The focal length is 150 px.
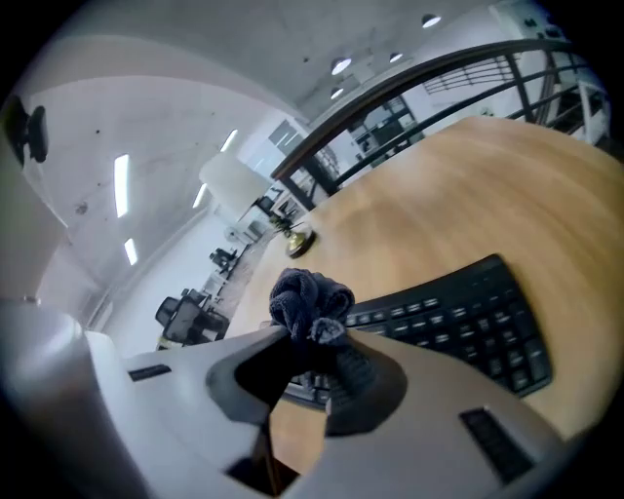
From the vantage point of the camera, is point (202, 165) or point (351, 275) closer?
point (351, 275)

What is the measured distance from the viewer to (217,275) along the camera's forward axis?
475.3 centimetres

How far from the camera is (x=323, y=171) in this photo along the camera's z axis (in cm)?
62.2

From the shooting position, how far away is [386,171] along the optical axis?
424 mm

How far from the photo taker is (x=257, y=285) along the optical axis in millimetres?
554

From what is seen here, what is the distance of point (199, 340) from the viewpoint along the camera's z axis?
1.185 m

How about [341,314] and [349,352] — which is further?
[341,314]

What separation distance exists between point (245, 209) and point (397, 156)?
1.788 feet

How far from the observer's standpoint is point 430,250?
0.177m

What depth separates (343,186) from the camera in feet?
2.148

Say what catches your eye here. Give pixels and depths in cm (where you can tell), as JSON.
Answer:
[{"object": "keyboard", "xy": [469, 317]}, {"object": "cloth", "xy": [308, 304], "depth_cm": 9.4}]

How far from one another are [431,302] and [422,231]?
131mm

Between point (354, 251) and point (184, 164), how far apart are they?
16.469ft

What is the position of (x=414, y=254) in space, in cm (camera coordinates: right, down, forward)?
(15.4, 0.3, 19.3)

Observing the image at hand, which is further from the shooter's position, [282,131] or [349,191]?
[282,131]

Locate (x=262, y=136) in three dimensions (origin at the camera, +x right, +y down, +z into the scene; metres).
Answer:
(-1.450, -3.452, 3.603)

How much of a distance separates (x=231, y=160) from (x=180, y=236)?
19.484ft

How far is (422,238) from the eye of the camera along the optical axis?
19.8 centimetres
